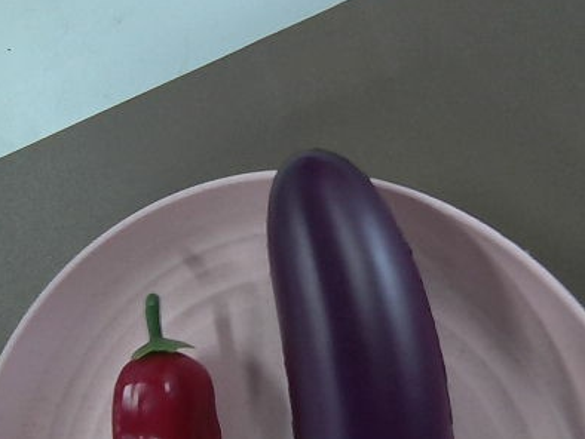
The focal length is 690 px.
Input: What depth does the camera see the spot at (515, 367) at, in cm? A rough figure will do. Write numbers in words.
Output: Twenty-one centimetres
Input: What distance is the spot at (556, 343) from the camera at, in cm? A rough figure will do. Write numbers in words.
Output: Nineteen centimetres
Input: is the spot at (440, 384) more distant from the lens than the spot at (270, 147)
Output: Nope
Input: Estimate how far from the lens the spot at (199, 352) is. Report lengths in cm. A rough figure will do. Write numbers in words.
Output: Twenty-four centimetres
